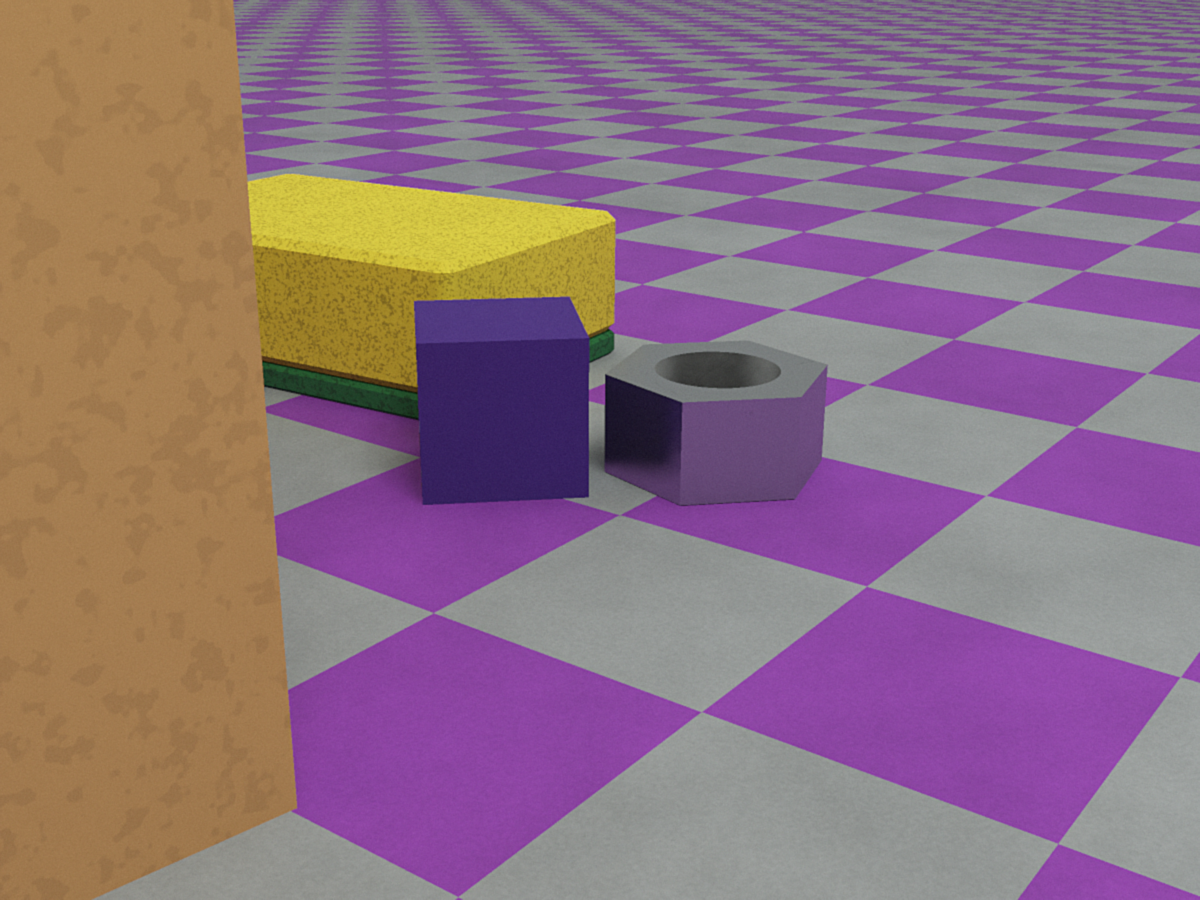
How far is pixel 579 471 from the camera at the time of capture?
26.7cm

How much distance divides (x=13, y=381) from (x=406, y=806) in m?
0.071

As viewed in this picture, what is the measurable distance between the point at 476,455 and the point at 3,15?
0.145m

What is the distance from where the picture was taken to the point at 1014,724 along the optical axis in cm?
19.4

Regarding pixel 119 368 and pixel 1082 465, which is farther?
pixel 1082 465

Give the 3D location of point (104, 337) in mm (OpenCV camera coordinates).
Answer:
(-49, -11, 142)

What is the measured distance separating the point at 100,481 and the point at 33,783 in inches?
1.30

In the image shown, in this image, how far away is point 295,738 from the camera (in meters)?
0.189

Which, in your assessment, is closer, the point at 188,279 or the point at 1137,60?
the point at 188,279

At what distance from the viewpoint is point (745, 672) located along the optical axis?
0.678ft

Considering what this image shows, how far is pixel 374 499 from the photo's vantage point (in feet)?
0.880

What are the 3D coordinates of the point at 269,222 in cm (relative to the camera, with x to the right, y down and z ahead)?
(-7.7, -5.3, 33.4)

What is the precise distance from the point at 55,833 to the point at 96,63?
80 mm

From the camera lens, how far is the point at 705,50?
1.242 m

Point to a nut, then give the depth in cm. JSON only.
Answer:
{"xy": [715, 425], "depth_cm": 26.1}

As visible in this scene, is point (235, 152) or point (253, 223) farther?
point (253, 223)

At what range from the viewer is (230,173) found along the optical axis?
147 mm

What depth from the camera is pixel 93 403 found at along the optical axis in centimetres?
14.3
